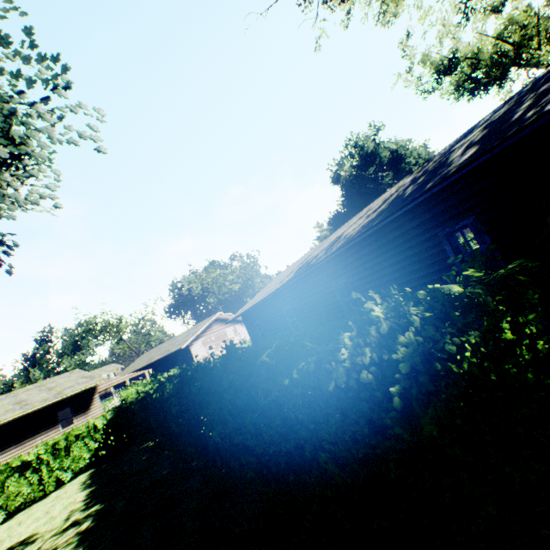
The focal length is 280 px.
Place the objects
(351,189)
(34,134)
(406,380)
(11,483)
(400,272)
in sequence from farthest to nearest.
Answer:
(351,189)
(11,483)
(34,134)
(400,272)
(406,380)

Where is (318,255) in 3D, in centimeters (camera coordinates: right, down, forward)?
(190, -85, 1207)

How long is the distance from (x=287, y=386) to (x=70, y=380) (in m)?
29.8

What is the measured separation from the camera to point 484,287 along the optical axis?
2.60m

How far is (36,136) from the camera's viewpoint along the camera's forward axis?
33.3ft

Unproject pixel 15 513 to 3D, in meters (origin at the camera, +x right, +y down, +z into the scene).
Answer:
(-11.91, 10.93, 12.60)

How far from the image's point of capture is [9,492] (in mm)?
12008

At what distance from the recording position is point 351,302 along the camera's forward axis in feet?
47.2

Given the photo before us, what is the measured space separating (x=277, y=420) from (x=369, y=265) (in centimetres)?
704

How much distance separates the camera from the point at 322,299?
41.5ft

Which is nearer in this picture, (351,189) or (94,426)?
(94,426)

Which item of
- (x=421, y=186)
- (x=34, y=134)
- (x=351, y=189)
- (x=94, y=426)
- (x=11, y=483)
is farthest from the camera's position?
(x=351, y=189)

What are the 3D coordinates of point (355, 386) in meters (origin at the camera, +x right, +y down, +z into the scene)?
(0.65, 0.90, 2.23)

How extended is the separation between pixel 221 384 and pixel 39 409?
25.4 metres

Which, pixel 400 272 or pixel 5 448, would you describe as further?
pixel 5 448

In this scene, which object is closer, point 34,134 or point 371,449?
point 371,449

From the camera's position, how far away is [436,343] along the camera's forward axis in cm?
200

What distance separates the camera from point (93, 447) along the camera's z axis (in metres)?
14.7

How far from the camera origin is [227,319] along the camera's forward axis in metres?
35.4

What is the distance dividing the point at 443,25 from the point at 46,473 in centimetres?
3843

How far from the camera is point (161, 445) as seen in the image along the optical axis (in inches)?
451

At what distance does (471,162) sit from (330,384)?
5473 mm

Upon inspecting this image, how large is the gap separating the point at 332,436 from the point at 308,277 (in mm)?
9658
